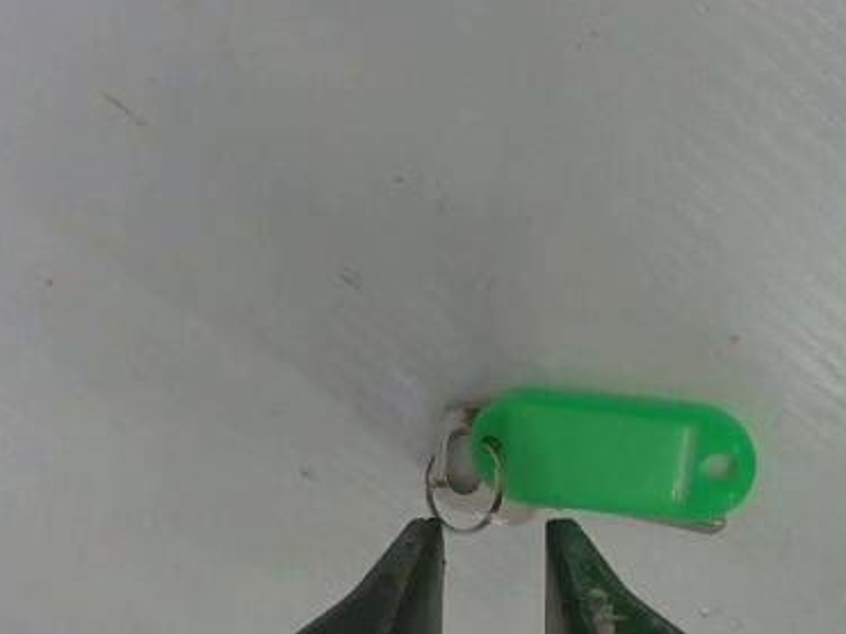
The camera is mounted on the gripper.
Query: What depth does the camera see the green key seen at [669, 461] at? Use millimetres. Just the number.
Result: 150
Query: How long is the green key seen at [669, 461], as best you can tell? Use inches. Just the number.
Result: 1.9
